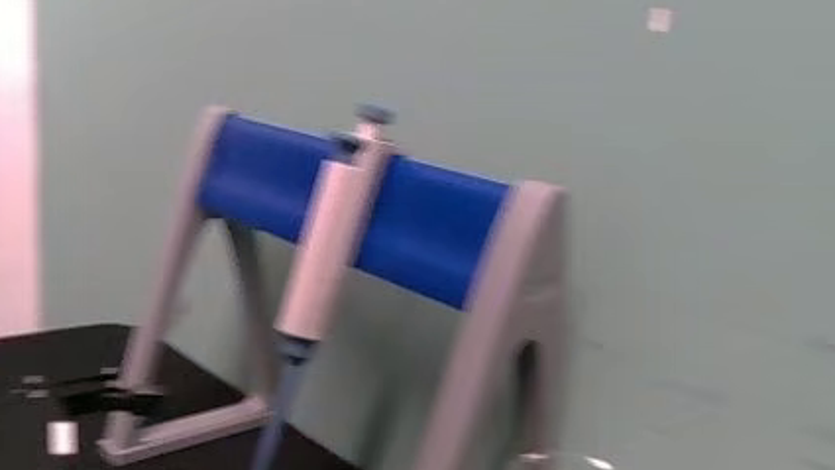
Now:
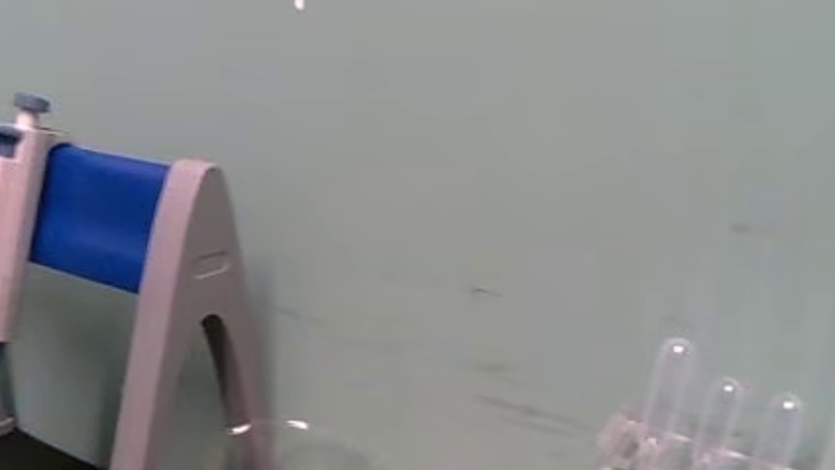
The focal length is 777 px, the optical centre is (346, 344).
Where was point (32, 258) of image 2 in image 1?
[357, 264]
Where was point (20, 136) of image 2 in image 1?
[362, 145]
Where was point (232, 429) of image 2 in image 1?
[528, 455]
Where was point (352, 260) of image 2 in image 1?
[679, 298]
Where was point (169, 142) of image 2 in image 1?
[488, 160]
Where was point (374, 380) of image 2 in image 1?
[684, 428]
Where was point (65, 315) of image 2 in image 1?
[351, 319]
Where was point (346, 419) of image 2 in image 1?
[644, 465]
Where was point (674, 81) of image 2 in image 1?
out of view
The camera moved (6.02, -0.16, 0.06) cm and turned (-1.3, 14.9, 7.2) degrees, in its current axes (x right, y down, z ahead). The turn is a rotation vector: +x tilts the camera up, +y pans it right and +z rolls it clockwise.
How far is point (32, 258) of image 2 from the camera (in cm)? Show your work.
In image 1: (357, 264)
Lens distortion: small
Corrected for the turn = (357, 264) rotated by (1.3, -14.9, -7.2) degrees = (139, 255)
Disparity in x = 139 − 32 = 107 px
Pixels from centre = 139 − 346 = -207 px
Depth = (focal length × move right − pixels from centre × move ahead) ÷ disparity = (777 × 6.02 − (-207) × 0.06) ÷ 107 = (4677.54 − (-12.42)) ÷ 107 = 4689.96 ÷ 107 = 43.8 cm
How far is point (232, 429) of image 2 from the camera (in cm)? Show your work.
In image 1: (528, 455)
Lens distortion: small
Corrected for the turn = (528, 455) rotated by (1.3, -14.9, -7.2) degrees = (334, 424)
Disparity in x = 334 − 232 = 102 px
Pixels from centre = 334 − 346 = -12 px
Depth = (focal length × move right − pixels from centre × move ahead) ÷ disparity = (777 × 6.02 − (-12) × 0.06) ÷ 102 = (4677.54 − (-0.72)) ÷ 102 = 4678.26 ÷ 102 = 45.9 cm
